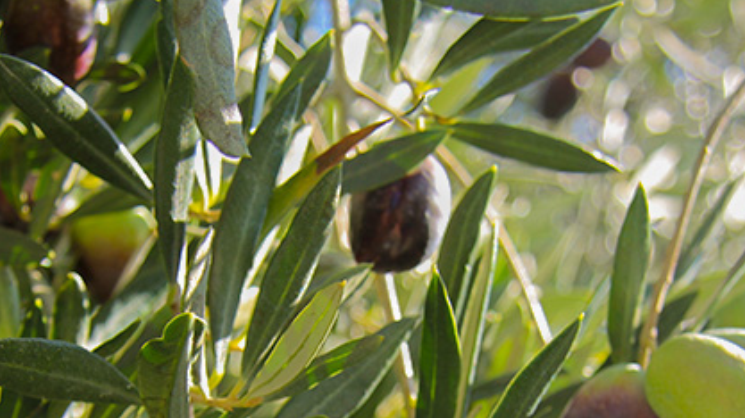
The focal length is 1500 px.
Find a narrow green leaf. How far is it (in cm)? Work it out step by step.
Position in the image: (258, 190)
Edge pixels: (218, 361), (326, 36)
Span in pixels = √((326 − 218)² + (361 − 36)²) = 342 px
Real span ≈ 4.5 cm
Depth = focal length × real span ÷ span in pixels = 1500 × 4.5 ÷ 342 = 19.7 cm
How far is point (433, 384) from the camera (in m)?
0.220
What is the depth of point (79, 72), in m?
0.231
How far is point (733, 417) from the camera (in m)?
0.211
